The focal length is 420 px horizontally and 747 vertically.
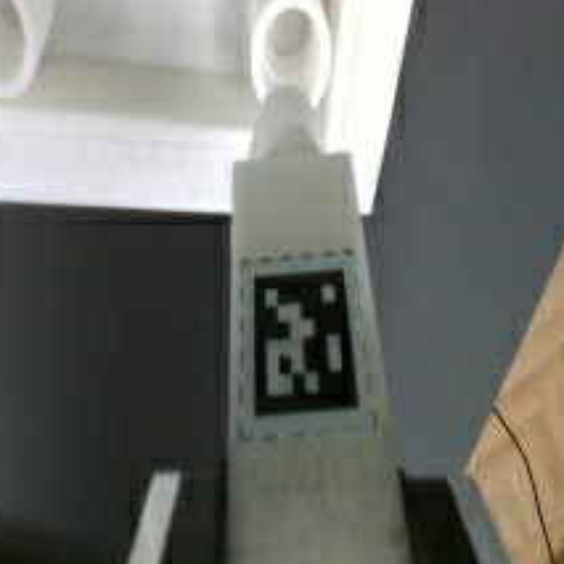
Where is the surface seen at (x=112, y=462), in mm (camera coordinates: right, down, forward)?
(-124, 74, 307)

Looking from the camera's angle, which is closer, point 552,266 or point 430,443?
point 552,266

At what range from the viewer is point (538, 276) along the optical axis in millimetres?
278

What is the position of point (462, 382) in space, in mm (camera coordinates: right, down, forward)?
(135, 42, 313)

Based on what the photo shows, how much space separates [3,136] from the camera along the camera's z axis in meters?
0.173

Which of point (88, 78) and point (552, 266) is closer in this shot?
point (88, 78)

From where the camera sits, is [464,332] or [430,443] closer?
[464,332]

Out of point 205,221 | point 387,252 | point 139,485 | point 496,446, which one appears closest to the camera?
point 205,221

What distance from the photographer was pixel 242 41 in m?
0.192

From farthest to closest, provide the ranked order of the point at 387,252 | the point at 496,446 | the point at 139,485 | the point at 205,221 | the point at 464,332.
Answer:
the point at 496,446 > the point at 139,485 > the point at 464,332 > the point at 387,252 > the point at 205,221

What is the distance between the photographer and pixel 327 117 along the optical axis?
0.606 feet

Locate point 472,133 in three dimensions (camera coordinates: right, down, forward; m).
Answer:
(0.103, -0.045, 0.228)

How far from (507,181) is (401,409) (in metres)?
0.121

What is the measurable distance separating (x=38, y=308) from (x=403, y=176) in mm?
213

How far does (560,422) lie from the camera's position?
1.585m

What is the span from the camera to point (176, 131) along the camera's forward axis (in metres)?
0.179

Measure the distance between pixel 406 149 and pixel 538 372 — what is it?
148.7 cm

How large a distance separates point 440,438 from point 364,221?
155 millimetres

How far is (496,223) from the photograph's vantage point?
10.04 inches

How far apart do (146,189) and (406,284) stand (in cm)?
16.3

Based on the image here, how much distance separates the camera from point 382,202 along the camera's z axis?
240 mm

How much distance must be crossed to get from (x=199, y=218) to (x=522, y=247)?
0.201m

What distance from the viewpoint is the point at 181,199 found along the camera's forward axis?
0.625ft
